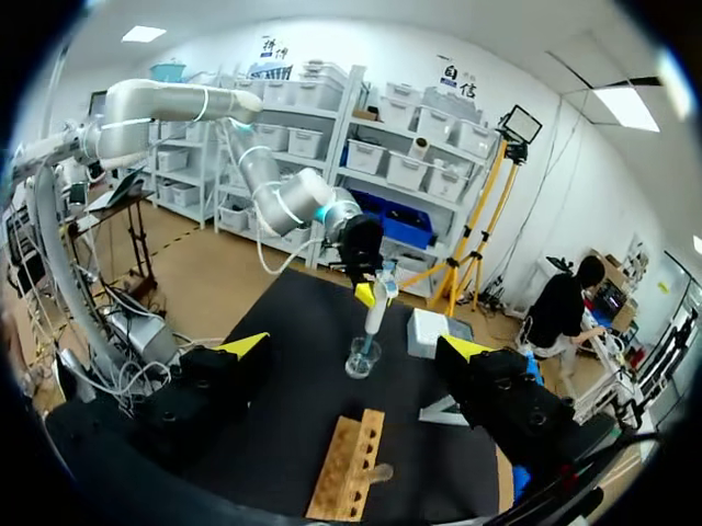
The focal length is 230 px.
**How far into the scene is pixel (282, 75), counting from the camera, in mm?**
1830

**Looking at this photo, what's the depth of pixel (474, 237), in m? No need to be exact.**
2.19

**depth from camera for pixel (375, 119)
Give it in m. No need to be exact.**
1.57

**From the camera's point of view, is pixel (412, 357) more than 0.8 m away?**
no

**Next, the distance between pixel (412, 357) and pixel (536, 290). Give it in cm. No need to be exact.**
265

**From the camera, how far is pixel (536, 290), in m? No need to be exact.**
2.19

